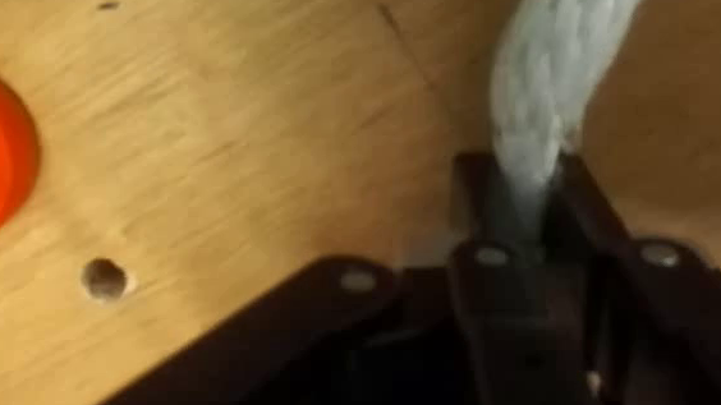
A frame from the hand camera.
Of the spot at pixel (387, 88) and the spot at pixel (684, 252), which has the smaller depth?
spot at pixel (684, 252)

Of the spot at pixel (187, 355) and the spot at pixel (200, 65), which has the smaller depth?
spot at pixel (187, 355)

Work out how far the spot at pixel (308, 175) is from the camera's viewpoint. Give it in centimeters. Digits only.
18.2

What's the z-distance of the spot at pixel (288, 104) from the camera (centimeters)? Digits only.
17.7

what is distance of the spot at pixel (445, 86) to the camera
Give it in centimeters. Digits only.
17.1

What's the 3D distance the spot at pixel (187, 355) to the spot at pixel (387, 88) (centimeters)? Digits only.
8.0

